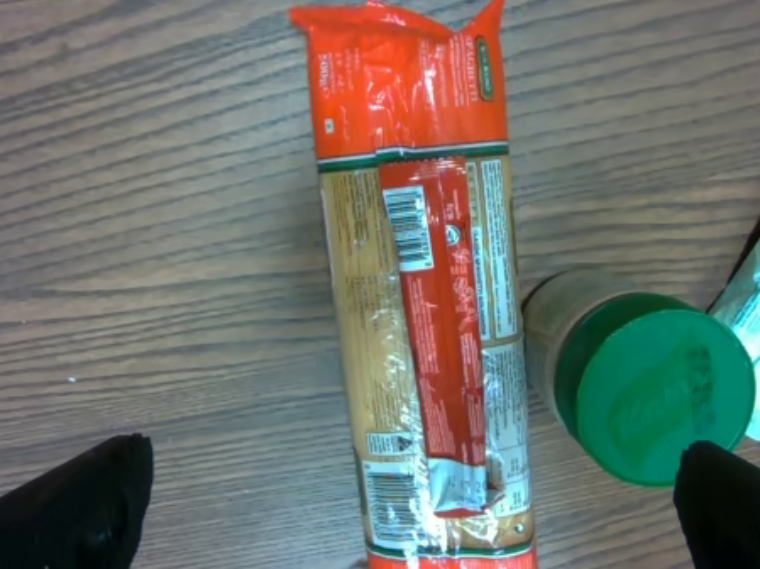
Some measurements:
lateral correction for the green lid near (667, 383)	right
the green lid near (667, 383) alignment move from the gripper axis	3.4 inches to the right, then 1.7 inches down
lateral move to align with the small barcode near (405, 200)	0.2 inches to the left
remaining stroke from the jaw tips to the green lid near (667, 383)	3.3 inches
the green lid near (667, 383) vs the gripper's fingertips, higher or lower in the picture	higher
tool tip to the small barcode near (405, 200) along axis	5.2 inches
